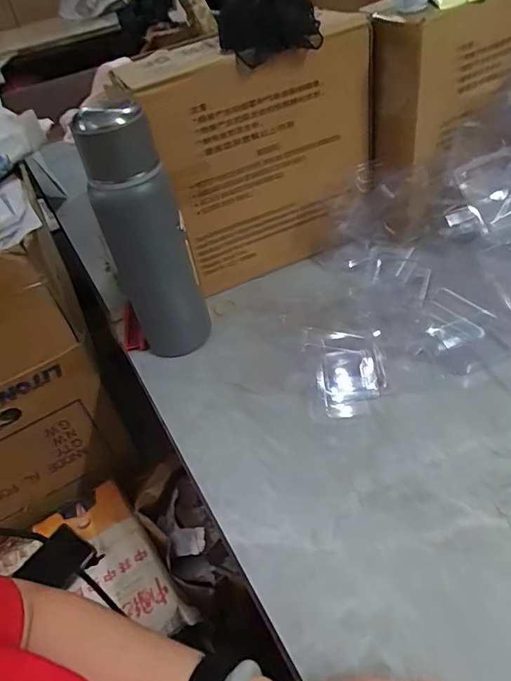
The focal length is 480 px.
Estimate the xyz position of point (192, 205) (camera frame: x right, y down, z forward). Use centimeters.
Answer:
(-7.5, -16.2, 58.1)

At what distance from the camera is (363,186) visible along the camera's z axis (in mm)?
611

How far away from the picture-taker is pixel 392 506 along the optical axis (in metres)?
0.416

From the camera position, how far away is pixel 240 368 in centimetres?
55.5

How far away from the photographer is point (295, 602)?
1.207 ft

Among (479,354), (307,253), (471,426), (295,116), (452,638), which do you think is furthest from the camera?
(307,253)

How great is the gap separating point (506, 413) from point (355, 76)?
413 mm

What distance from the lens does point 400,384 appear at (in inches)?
20.18

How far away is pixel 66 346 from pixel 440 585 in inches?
19.84

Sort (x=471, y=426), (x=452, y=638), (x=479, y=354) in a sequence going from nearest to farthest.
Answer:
(x=452, y=638) → (x=471, y=426) → (x=479, y=354)

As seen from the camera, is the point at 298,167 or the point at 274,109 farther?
the point at 298,167

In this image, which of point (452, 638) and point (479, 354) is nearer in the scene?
point (452, 638)

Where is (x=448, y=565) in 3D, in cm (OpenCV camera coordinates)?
(14.8, 17.2, 37.0)

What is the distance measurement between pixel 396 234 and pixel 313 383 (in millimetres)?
268

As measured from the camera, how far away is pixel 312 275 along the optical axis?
68.3 centimetres

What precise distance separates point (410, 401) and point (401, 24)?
0.417 metres

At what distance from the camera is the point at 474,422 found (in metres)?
0.465

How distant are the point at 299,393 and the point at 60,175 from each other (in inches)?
34.18

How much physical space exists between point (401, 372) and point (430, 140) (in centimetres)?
29.9

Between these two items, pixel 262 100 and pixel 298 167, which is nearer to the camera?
pixel 262 100

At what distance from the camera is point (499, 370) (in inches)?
19.77

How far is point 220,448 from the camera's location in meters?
0.482

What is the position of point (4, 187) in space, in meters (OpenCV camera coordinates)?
(-0.357, -0.217, 0.687)
